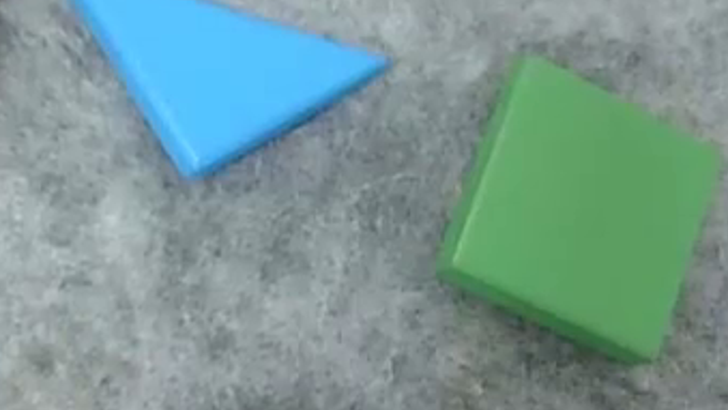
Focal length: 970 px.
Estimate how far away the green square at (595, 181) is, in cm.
15.1
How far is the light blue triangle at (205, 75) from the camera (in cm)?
13.9
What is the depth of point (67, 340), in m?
0.14
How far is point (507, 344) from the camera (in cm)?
15.0
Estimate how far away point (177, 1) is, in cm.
13.7
